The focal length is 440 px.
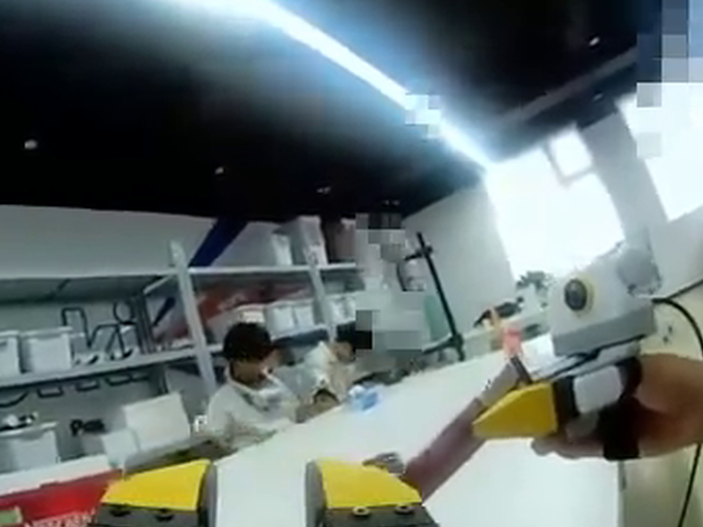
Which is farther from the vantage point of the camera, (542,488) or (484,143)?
(484,143)

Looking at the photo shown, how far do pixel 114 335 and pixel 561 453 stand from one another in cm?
317.4

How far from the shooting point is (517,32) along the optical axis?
3.20 m

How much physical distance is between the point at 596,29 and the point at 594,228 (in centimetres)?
258.1

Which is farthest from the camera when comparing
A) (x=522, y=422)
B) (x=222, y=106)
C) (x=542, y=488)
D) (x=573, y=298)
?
(x=222, y=106)

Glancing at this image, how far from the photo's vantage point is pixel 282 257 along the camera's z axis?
3.87 m

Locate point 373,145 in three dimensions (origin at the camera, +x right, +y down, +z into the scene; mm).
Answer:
(239, -1179, 4292)

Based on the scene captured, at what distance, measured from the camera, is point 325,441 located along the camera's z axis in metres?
1.22

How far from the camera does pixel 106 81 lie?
207.0 centimetres

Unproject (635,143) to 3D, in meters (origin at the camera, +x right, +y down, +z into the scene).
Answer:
(3.828, -1.523, 4.696)

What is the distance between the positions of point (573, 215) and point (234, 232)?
14.143 feet

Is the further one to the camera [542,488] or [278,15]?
[278,15]

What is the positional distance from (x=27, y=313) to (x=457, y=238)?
17.367ft

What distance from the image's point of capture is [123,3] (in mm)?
1656

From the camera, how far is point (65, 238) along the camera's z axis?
271.2 centimetres

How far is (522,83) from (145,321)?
429.6 cm

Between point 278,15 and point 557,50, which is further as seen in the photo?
point 557,50

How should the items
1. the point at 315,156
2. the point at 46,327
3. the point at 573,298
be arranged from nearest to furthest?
the point at 573,298 → the point at 46,327 → the point at 315,156

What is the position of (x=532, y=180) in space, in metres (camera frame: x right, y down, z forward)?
(2.545, -1.119, 5.620)

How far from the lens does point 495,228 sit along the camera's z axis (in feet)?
19.10

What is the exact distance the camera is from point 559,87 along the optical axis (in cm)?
447.1

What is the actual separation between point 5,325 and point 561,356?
9.702 feet

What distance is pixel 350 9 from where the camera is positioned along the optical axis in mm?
2412
